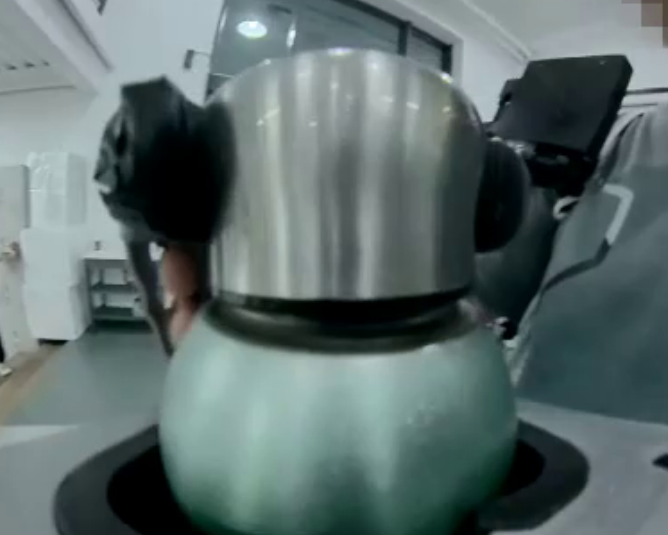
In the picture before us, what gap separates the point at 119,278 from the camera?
8.024 ft

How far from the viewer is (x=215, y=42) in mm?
2617

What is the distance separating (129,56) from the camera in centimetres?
206.6

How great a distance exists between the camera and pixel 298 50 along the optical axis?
3116 millimetres

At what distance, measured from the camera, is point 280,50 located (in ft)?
9.903
